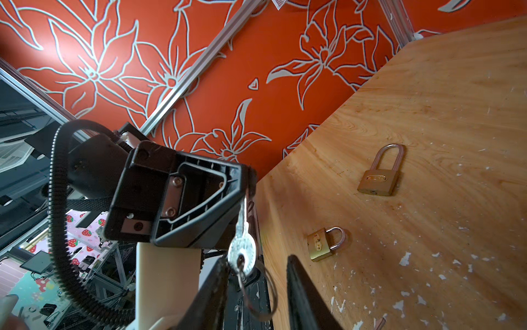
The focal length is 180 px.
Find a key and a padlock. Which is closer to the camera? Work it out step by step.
Key: pixel (242, 246), depth ≈ 8.8 cm
Padlock: pixel (377, 182), depth ≈ 33.8 cm
Depths: 8.8 < 33.8
Closer to the camera: key
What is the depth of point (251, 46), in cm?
61.5
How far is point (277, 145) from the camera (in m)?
0.745
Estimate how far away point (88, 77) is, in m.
0.606
